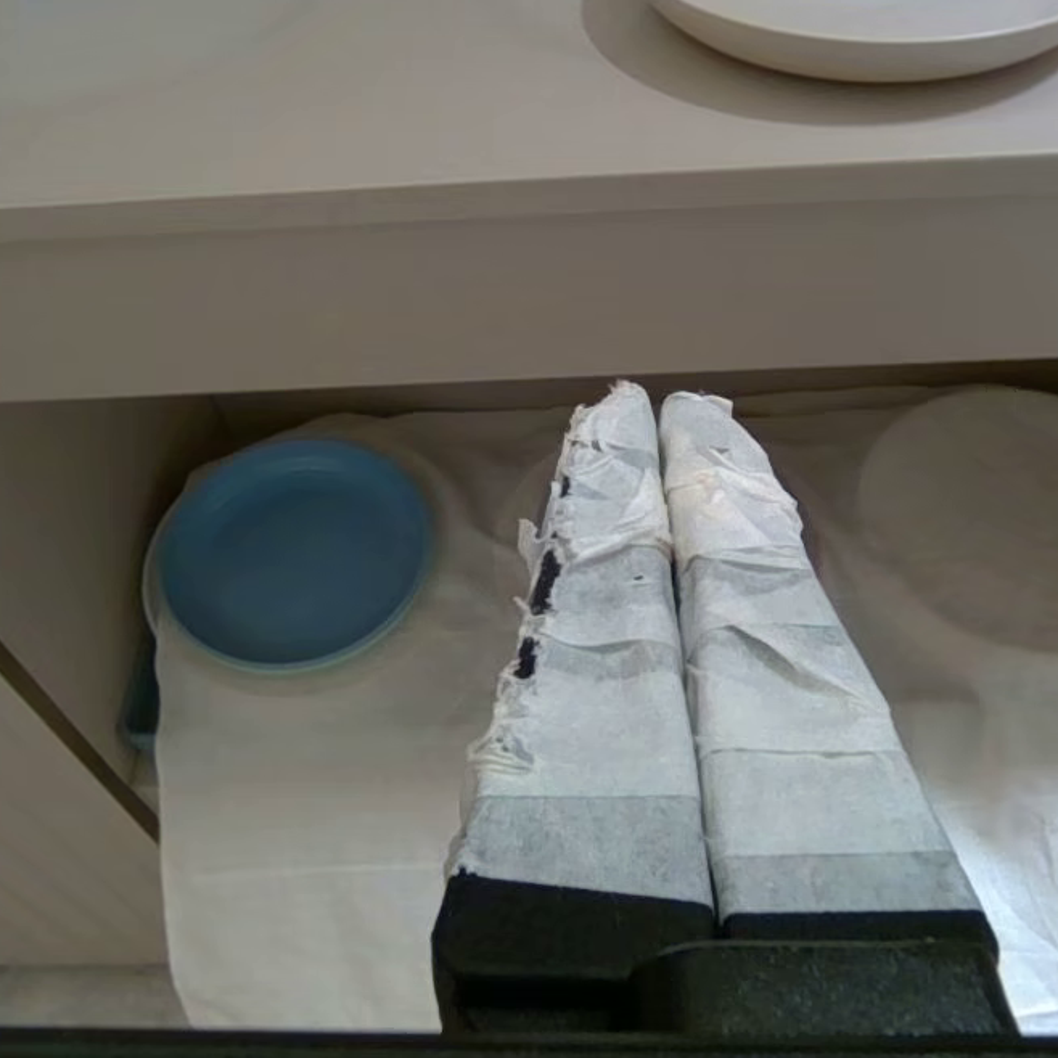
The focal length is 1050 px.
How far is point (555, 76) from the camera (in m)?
0.396
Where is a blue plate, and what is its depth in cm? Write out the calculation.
Pixel: (299, 529)
Edges: (159, 556), (428, 556)
Size in pixels = 428 - 159 = 269 px
Actual size ≈ 19.4 cm
Distance from the camera = focal length × actual size / size in pixels = 1050 × 19.4 / 269 = 75.7 cm
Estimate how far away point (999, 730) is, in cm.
71.5
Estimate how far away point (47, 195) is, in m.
0.363
